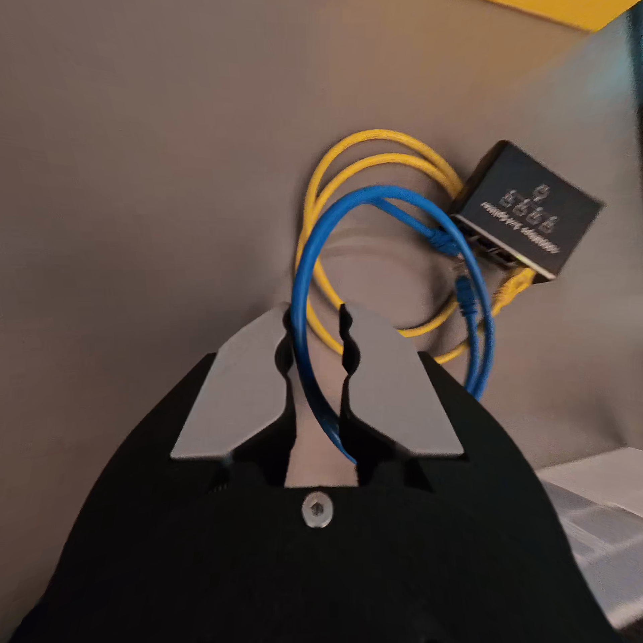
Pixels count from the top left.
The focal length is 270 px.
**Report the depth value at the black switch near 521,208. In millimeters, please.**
183

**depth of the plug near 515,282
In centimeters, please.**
19.0

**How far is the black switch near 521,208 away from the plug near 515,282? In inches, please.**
1.9

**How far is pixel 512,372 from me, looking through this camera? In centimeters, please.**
22.9

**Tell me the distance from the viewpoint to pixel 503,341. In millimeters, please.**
228

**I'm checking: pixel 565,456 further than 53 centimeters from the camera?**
No.

